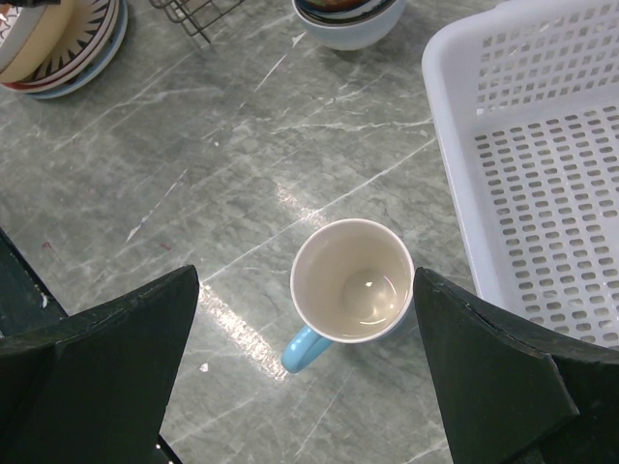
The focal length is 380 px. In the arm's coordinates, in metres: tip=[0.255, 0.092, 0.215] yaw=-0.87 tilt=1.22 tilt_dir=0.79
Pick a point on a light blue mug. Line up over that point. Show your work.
Light blue mug: pixel (353, 270)
Going straight down, the gripper lands at: (368, 323)
Error right in the picture ~ -0.009 m
Error up in the picture ~ 0.043 m
Picture right, in the arm's axes = (cos(yaw), sin(yaw)) = (cos(-0.87), sin(-0.87)) = (0.645, -0.764)
Picture up, in the arm's axes = (-sin(yaw), cos(yaw)) = (0.764, 0.645)
Move = error right * picture right + error up * picture up = -0.009 * (0.645, -0.764) + 0.043 * (0.764, 0.645) = (0.027, 0.035) m
Goal = tip + move = (0.255, 0.092) + (0.027, 0.035) = (0.282, 0.127) m
Distance to move = sqrt(0.027**2 + 0.035**2) = 0.044 m
Already lined up (within 0.02 m)? 0.044 >= 0.02, so no
